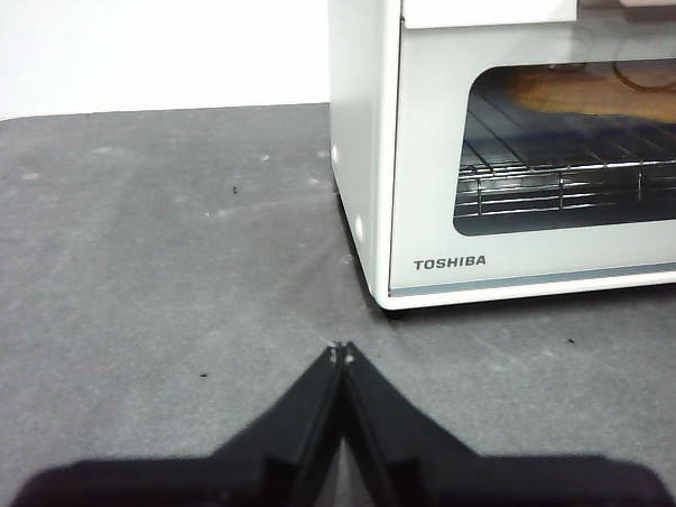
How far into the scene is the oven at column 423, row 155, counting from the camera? approximately 238 mm
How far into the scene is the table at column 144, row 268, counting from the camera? approximately 367 mm
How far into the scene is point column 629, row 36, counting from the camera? approximately 218 mm
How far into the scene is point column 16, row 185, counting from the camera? approximately 492 mm
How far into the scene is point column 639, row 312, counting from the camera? approximately 320 mm
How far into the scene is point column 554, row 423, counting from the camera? approximately 252 mm
